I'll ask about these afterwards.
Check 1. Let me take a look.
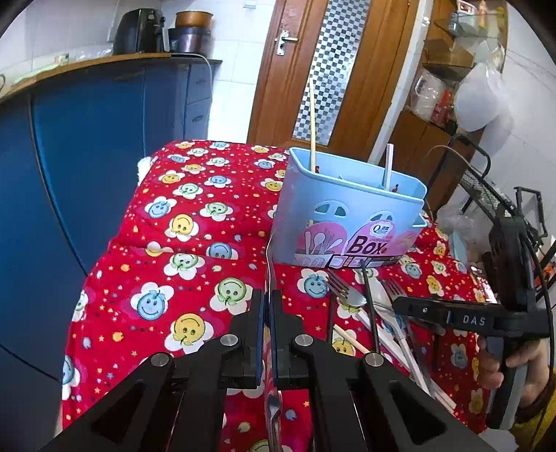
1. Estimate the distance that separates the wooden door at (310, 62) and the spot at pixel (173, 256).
Roughly 1.403 m.
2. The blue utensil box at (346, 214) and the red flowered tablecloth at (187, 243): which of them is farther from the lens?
The red flowered tablecloth.
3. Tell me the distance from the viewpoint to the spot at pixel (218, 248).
Roughly 0.249 m.
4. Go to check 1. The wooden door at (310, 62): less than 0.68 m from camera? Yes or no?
No.
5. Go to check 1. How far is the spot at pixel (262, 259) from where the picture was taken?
Roughly 0.255 m.
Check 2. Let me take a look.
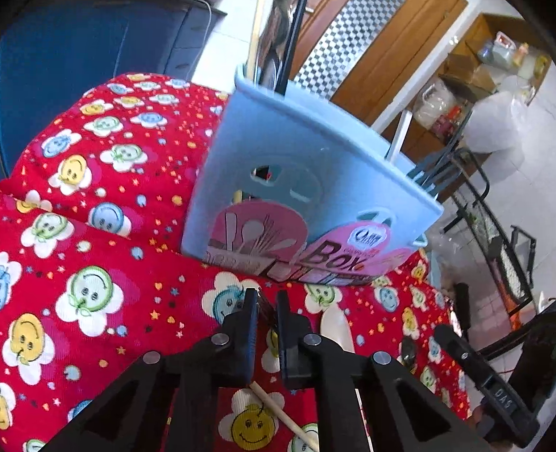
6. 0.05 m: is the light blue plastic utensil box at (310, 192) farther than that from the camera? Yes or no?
Yes.
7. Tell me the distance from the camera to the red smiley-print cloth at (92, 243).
Roughly 0.101 m.
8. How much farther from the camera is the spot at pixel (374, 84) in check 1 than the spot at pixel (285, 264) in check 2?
1.001 m.
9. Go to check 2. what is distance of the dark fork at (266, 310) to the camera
Roughly 0.128 m.
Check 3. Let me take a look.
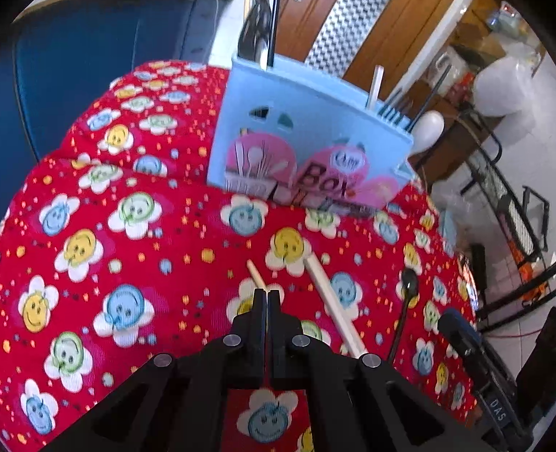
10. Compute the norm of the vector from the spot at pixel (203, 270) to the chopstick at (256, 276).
Roughly 0.037 m.
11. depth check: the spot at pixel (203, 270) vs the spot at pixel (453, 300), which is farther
The spot at pixel (453, 300).
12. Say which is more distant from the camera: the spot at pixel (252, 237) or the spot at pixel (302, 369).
The spot at pixel (252, 237).
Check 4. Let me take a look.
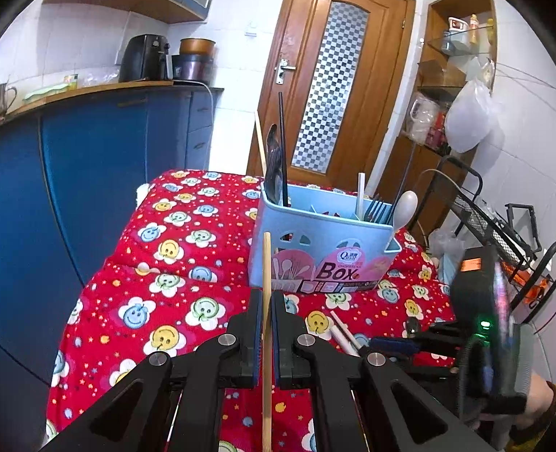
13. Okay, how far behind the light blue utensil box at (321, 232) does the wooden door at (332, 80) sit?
Roughly 0.966 m.
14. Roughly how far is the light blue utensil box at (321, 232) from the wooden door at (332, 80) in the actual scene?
Roughly 1.383 m.
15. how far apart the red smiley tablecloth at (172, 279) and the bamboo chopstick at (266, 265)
Roughly 0.156 m.
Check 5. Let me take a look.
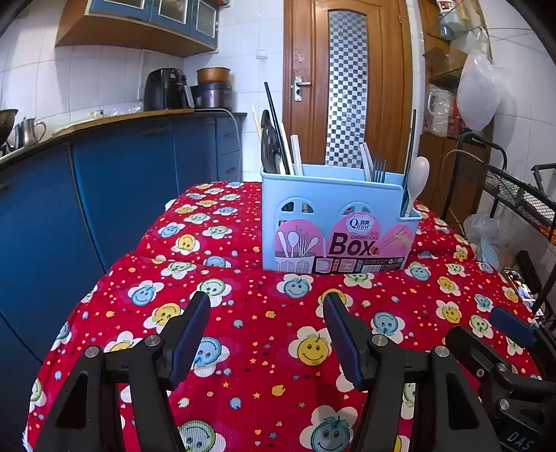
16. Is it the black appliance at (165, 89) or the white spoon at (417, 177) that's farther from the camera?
The black appliance.
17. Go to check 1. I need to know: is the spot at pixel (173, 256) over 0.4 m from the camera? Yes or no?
No.
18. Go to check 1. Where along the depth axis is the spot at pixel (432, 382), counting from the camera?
Roughly 0.145 m.
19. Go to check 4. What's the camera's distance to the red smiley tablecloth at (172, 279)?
Roughly 0.231 m.
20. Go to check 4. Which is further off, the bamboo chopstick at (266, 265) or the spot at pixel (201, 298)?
The spot at pixel (201, 298).
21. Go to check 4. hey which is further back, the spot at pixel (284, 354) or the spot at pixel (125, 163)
The spot at pixel (125, 163).
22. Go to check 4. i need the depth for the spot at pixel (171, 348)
Roughly 0.164 m.
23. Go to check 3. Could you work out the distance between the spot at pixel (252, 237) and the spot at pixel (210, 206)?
Roughly 0.041 m.
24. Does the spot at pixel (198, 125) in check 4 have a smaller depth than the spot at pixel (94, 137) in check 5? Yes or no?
No.
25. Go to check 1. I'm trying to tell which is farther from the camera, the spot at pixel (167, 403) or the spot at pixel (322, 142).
The spot at pixel (322, 142).
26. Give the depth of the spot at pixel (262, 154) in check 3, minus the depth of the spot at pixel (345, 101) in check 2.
-1.029 m.
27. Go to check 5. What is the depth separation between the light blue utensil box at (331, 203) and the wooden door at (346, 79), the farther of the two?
Roughly 0.966 m.
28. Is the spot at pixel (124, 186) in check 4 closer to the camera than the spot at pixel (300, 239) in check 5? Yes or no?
No.
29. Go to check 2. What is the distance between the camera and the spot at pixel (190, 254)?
Roughly 0.137 m.
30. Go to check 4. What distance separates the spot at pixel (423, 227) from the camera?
Roughly 0.794 m.
